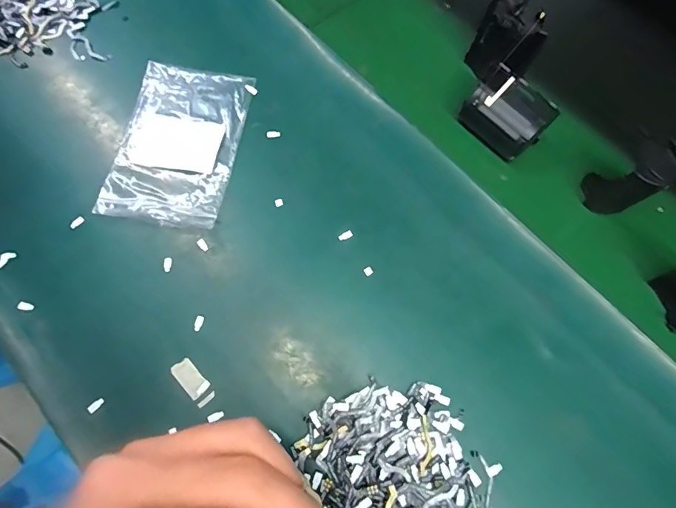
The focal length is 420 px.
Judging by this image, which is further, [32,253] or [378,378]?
[32,253]

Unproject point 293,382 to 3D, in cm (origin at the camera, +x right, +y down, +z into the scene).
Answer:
(-3.2, 9.3, 30.7)

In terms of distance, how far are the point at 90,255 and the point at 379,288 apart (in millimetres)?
229

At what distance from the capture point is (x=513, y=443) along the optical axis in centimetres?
29.8

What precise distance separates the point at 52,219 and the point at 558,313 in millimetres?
401

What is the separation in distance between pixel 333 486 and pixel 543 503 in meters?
0.143

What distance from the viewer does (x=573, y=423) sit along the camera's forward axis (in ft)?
0.992

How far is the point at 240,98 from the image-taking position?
38.4 cm

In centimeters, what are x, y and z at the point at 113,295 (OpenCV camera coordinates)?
(-17.3, 3.2, 32.7)

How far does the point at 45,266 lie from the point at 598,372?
0.428 metres

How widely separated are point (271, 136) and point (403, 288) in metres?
0.176

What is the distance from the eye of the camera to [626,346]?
0.311m

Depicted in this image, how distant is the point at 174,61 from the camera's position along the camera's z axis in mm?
397

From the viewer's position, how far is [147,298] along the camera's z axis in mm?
327

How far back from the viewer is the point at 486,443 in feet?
0.976

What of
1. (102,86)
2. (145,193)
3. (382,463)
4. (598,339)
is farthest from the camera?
(102,86)

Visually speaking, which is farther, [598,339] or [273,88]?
[273,88]

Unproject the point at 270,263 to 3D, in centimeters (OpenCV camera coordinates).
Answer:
(-5.4, 0.7, 33.7)

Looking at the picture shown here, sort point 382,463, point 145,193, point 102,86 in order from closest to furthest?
point 382,463
point 145,193
point 102,86

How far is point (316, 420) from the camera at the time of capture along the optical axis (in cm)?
29.6

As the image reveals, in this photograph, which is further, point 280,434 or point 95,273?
point 95,273

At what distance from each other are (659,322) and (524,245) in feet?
0.425

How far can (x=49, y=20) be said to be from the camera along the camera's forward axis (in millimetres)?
406
